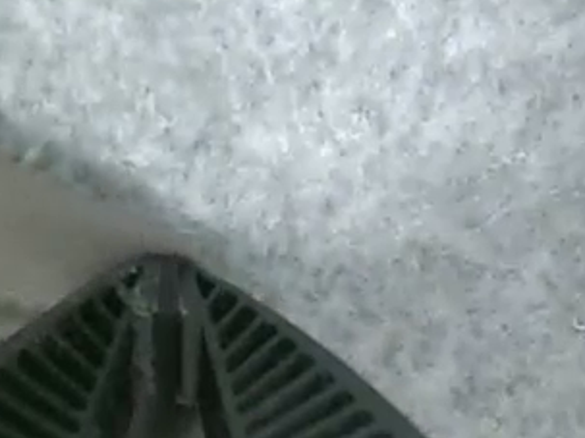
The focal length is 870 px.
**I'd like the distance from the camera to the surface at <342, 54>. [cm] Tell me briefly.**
About 12.0 centimetres from the camera.

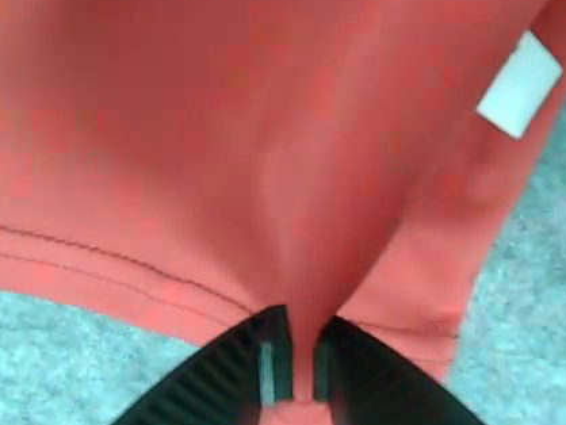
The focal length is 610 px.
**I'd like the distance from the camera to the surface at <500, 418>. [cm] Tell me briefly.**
About 15.7 centimetres from the camera.

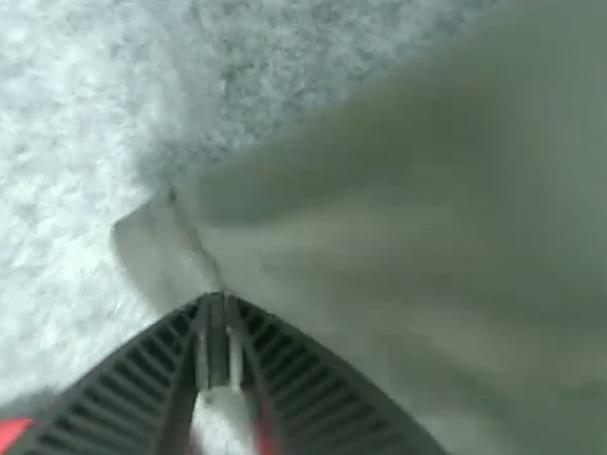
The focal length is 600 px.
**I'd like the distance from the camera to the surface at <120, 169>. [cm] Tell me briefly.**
About 15.8 centimetres from the camera.

